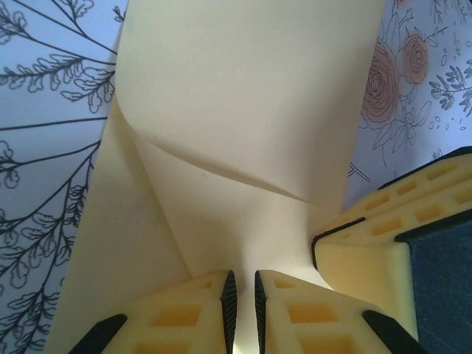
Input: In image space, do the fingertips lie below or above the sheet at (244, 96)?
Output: Below
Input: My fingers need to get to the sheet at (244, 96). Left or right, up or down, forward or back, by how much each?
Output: Right 0.0 cm, up 5.4 cm, forward 2.8 cm
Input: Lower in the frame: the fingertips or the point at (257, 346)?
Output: The point at (257, 346)
